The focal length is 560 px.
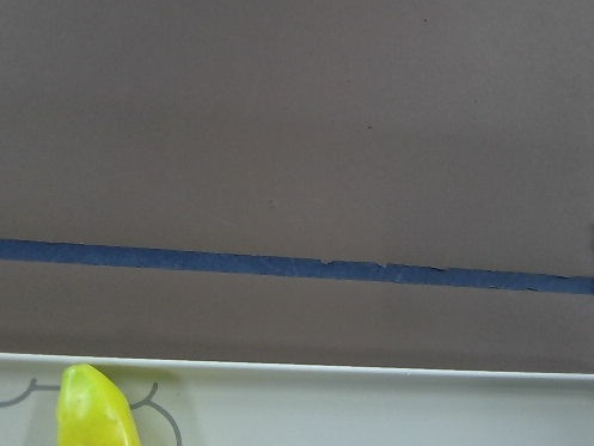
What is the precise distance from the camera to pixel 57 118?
11.30 inches

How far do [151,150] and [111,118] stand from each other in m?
0.026

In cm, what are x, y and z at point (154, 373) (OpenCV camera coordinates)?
(-6.8, 7.2, 26.9)

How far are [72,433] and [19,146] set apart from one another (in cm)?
14.3

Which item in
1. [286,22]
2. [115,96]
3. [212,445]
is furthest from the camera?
[286,22]

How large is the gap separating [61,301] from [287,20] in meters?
0.194

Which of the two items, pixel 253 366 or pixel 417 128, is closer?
pixel 253 366

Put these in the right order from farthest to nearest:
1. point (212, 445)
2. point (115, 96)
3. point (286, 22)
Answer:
point (286, 22) → point (115, 96) → point (212, 445)

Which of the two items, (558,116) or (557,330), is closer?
(557,330)

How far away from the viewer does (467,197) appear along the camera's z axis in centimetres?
31.5

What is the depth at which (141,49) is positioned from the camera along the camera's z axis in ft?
0.987

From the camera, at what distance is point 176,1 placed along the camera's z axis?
30.9cm

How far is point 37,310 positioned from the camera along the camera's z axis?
26.9 centimetres

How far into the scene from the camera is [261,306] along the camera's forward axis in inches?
11.24

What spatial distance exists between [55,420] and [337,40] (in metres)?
0.246

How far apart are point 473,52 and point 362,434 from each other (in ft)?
0.750

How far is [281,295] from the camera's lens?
288 mm

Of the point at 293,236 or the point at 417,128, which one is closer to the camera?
the point at 293,236

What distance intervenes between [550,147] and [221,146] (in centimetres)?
19.4

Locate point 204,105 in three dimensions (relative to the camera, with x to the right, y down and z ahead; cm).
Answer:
(-5.0, -6.3, 30.1)

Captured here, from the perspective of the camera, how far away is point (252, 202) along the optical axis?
0.295 m

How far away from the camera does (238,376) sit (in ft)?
0.900

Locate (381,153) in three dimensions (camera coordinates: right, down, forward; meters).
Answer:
(0.048, -0.039, 0.312)
